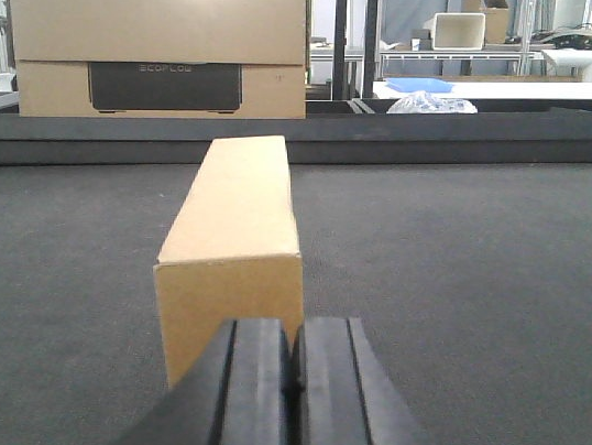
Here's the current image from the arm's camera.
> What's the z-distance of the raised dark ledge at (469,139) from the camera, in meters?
0.941 meters
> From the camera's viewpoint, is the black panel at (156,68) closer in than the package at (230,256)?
No
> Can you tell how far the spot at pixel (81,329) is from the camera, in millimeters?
429 millimeters
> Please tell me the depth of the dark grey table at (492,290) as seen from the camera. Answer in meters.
0.514 meters
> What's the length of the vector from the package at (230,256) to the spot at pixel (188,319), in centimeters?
2.9 centimeters
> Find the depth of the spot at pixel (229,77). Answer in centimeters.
90.9 centimeters
